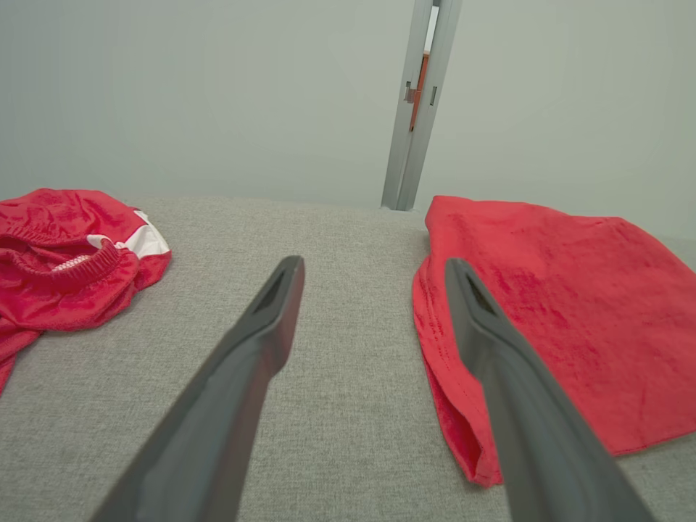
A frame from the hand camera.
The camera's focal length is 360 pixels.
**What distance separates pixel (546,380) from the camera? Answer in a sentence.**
Its depth is about 66mm.

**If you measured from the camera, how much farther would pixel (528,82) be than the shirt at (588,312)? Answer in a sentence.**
That's about 420mm.

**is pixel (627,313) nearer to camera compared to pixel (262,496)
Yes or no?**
No

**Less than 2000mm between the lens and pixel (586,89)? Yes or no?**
Yes

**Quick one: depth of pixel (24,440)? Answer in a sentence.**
The camera is 184mm from pixel (24,440).

